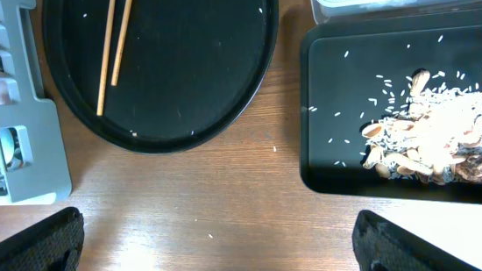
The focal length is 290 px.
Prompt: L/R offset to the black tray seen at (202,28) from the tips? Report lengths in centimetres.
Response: left by 2.1 centimetres

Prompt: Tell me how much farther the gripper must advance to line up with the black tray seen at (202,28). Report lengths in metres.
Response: about 0.327 metres

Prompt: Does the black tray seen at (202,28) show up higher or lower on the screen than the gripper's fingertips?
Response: higher

